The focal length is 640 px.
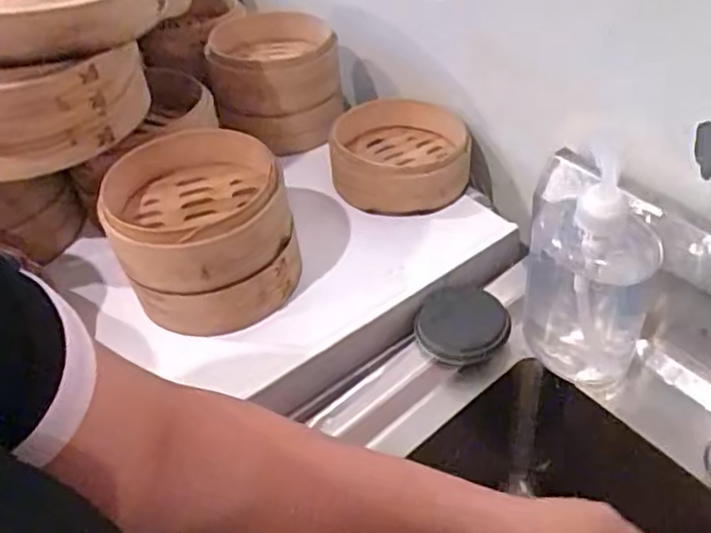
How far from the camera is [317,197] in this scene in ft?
2.206

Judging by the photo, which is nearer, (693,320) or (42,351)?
(42,351)

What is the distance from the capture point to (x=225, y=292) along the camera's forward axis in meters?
0.526

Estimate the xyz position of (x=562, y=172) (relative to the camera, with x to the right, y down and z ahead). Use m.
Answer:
(0.183, -0.083, 0.555)

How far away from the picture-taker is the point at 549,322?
563 mm

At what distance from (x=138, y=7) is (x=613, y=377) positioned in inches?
19.36

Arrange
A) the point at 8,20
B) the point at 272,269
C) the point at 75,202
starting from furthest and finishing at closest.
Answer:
the point at 75,202 → the point at 272,269 → the point at 8,20

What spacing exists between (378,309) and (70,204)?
32.6 centimetres

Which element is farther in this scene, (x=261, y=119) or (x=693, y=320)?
(x=261, y=119)

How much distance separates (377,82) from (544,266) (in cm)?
42.5

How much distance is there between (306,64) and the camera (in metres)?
0.713

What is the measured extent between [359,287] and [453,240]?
0.106m

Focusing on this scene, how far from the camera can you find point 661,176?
1.778 feet

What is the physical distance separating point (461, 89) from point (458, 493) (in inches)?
20.45

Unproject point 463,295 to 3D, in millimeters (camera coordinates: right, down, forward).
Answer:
(97, 26, 576)

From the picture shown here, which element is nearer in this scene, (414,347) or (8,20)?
(8,20)

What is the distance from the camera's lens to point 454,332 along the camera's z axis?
56.0 centimetres

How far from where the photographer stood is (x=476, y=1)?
577 millimetres

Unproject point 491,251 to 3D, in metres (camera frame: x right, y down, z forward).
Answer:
(0.128, -0.014, 0.597)

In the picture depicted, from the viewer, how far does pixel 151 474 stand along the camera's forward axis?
1.057ft

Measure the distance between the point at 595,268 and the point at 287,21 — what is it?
50.4 cm

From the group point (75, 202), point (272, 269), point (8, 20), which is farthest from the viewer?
point (75, 202)

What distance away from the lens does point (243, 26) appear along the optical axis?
81.7cm
